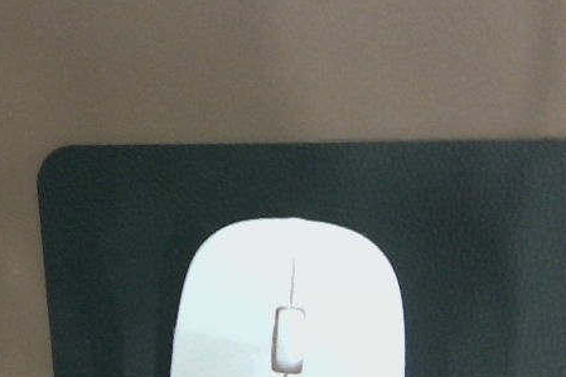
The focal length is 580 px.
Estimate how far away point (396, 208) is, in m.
0.155
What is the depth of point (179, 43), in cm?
15.4
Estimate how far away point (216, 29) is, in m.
0.152
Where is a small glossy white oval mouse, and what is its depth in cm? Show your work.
Location: (289, 363)
Endpoints: (173, 355), (404, 355)
Size in pixels = 404 − 173 = 231 px
True size ≈ 5.5 cm
Depth = focal length × true size ÷ size in pixels = 580 × 5.5 ÷ 231 = 13.8 cm
